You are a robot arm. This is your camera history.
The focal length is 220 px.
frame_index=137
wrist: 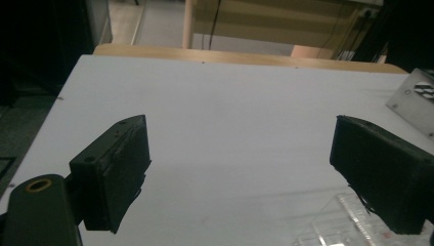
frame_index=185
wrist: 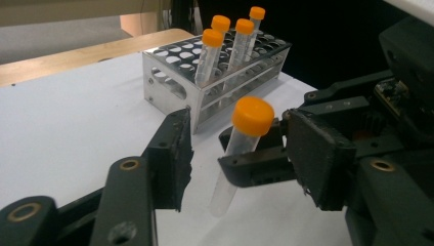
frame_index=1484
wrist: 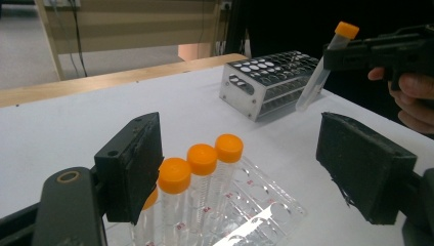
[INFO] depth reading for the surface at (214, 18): 1769 millimeters
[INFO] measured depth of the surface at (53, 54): 1322 millimeters
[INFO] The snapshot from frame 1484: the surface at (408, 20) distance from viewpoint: 795 millimeters
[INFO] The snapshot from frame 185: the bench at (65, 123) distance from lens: 270 millimeters
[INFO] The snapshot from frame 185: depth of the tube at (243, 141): 124 millimeters
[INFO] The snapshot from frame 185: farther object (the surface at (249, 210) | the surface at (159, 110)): the surface at (159, 110)
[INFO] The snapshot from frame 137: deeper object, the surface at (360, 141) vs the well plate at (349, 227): the well plate at (349, 227)
